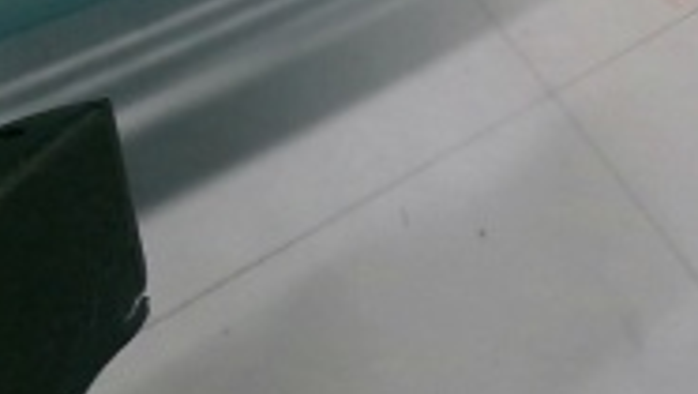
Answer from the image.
estimated depth of the surface at [159, 125]:
15 cm
the surface at [88, 377] distance from viewpoint:
8 cm
the surface at [467, 61] observed depth:
16 cm
the surface at [609, 219] camera range:
15 cm
distance between the surface at [512, 324] and the surface at [467, 61]:
6 cm
the surface at [347, 234] distance from viewpoint:
15 cm
camera-to-surface at [463, 80] distance:
16 cm
the surface at [512, 324] distance from lens:
14 cm
